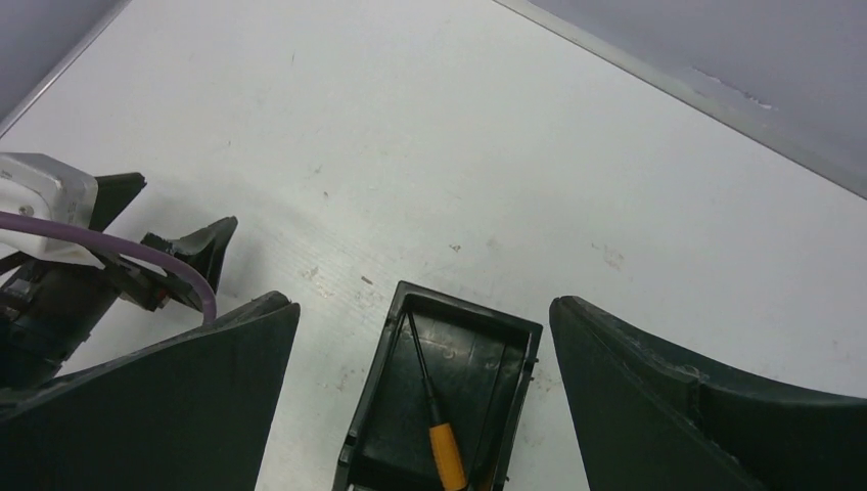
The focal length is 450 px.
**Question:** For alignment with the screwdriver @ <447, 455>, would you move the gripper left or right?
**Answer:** Right.

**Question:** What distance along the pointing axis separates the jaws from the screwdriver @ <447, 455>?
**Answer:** Approx. 21 mm.

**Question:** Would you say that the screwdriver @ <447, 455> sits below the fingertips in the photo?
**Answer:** Yes.

